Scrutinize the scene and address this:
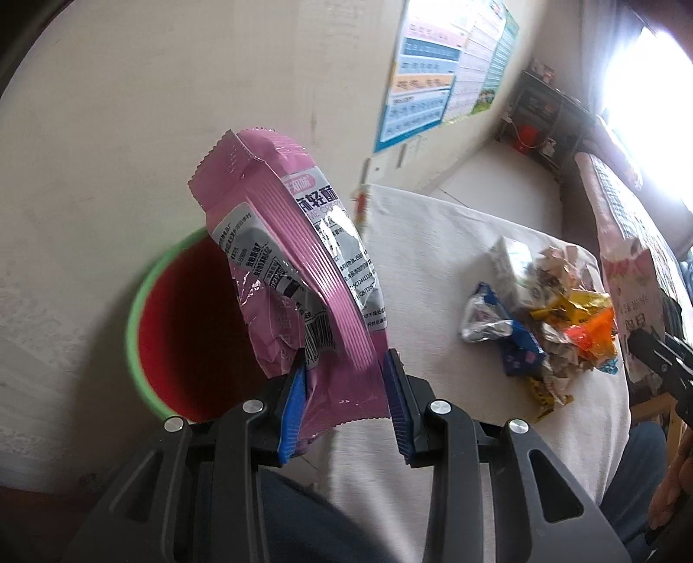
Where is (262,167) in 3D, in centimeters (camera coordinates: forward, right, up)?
(9.0, -3.2, 4.7)

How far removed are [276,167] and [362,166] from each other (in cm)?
51.3

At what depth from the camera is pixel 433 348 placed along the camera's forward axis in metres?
0.267

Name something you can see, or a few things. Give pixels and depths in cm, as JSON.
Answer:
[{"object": "dark shelf", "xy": [541, 116], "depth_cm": 142.7}, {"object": "pink snack wrapper", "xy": [294, 269], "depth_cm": 9.3}]

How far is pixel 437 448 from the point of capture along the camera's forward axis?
0.062 m

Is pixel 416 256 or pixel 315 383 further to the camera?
pixel 416 256

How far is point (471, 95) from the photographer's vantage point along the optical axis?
2.481 ft

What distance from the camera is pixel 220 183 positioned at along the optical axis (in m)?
0.093

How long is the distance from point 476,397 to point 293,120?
1.364 ft

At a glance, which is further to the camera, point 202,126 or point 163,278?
point 163,278

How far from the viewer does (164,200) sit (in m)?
0.237

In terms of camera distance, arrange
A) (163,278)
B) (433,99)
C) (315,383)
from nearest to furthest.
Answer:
(315,383) → (163,278) → (433,99)

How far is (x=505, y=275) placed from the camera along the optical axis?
11.93 inches

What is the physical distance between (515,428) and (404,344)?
206mm

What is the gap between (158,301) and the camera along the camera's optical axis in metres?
0.259

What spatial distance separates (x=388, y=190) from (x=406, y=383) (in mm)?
353

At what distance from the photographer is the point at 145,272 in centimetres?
26.7

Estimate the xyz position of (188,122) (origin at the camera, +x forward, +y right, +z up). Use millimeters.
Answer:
(197, -163, 175)
